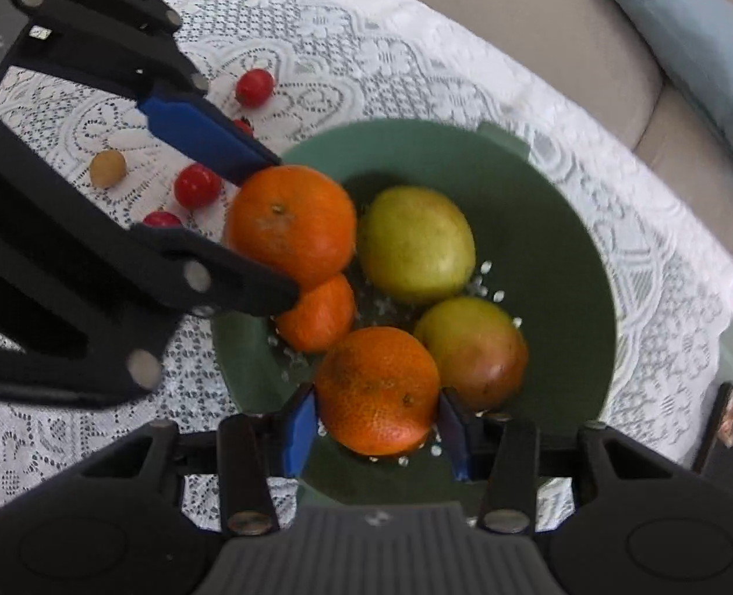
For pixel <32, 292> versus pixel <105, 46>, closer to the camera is pixel <32, 292>.
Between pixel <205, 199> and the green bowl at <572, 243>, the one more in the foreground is the green bowl at <572, 243>.
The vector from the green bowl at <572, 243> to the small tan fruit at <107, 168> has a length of 29.5 centimetres.
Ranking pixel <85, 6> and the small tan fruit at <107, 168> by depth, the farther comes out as the small tan fruit at <107, 168>.
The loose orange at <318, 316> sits 21.7 centimetres from the camera.
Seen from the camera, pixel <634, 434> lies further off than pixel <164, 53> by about 16.6 centimetres.
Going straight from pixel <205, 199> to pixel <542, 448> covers 24.0 centimetres.
